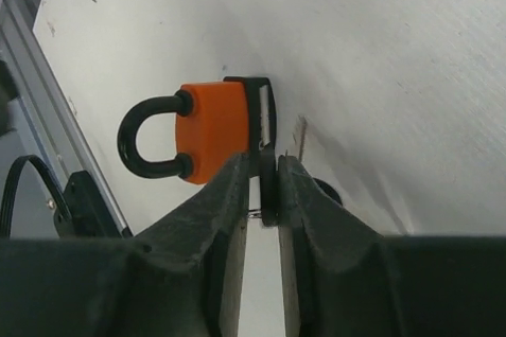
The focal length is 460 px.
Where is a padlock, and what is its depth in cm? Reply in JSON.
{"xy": [226, 120], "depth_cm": 19.3}
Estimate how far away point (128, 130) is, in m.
0.18
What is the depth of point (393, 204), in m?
0.18
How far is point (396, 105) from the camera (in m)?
0.17
